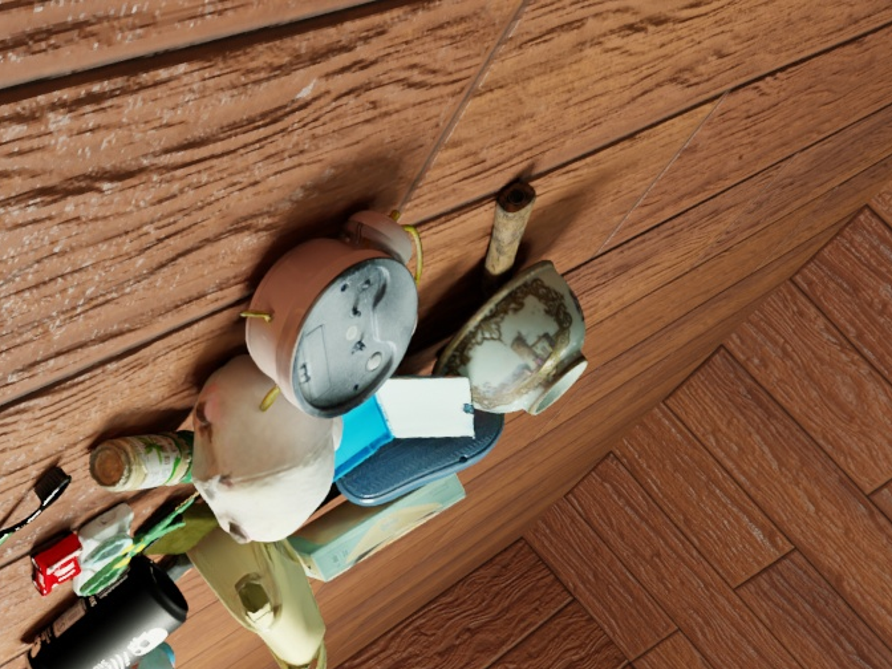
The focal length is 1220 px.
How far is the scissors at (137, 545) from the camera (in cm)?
100.7
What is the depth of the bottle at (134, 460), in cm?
89.6
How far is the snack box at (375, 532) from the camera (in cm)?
140.3
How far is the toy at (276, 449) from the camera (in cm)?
92.2
